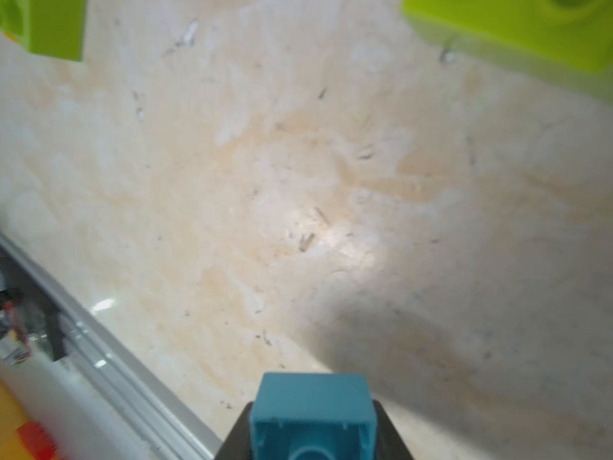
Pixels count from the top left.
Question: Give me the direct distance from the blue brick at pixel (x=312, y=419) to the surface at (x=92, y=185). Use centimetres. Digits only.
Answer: 17

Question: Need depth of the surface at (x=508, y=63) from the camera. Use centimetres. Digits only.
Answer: 6

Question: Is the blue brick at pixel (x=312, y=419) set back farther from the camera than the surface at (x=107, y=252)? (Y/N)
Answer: N

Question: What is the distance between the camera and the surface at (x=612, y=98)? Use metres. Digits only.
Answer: 0.05

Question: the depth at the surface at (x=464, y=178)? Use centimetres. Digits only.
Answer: 7

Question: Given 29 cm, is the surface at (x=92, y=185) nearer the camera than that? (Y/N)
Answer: Y

